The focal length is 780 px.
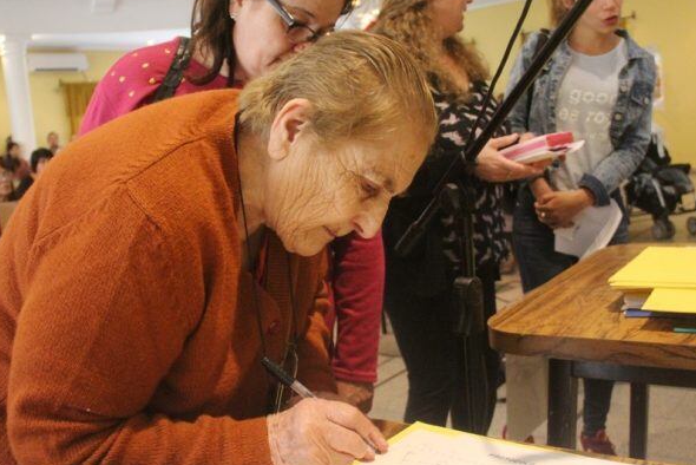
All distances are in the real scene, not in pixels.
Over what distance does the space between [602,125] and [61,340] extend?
1.75m

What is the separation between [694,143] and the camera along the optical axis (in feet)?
37.0

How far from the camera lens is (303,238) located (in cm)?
90

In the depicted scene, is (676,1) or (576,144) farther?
(676,1)

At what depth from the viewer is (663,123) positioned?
37.6ft

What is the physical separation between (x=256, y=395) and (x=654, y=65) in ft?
5.45

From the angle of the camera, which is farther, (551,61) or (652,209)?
(652,209)

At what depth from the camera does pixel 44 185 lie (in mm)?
774

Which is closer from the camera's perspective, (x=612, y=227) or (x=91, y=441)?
(x=91, y=441)

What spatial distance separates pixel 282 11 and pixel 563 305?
67 cm

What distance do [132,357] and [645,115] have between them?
1.78 metres

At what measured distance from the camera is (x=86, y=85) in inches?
544

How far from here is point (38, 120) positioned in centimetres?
1360

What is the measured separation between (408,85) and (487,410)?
0.72 meters

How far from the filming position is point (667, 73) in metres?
11.3

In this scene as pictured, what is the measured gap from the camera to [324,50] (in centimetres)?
82

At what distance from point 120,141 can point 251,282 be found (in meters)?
0.21

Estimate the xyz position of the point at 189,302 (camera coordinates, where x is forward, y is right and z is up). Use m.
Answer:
(0.74, -0.15, -0.07)

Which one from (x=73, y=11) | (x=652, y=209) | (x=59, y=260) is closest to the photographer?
(x=59, y=260)

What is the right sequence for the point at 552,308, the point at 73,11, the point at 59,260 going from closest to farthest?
the point at 59,260 → the point at 552,308 → the point at 73,11

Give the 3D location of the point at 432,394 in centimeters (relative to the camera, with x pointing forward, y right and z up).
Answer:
(174, 19, -36)

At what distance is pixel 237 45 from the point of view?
1406 mm

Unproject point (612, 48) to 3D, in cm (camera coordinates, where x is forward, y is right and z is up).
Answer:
(212, 72, 50)
